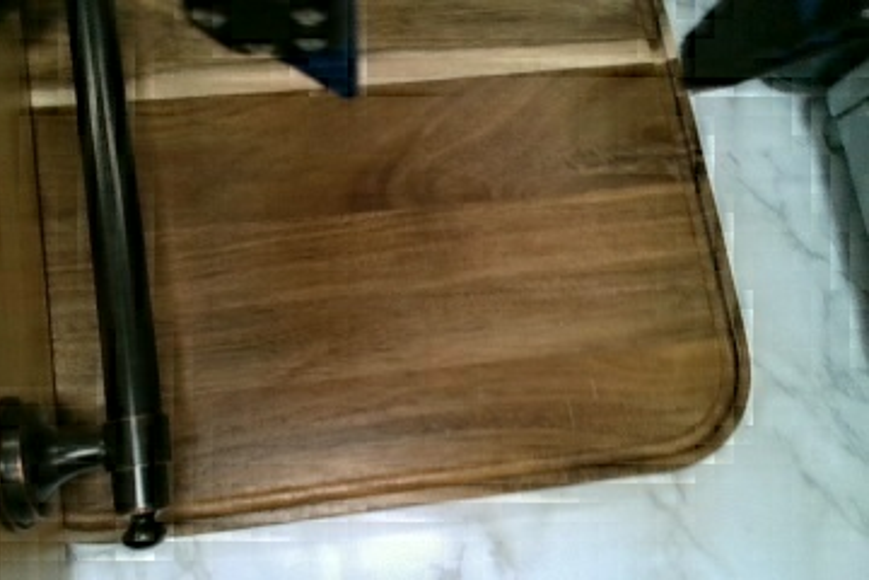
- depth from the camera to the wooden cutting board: 39.1 cm
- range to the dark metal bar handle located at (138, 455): 29.0 cm
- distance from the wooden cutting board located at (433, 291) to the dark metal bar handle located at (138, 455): 17.1 cm
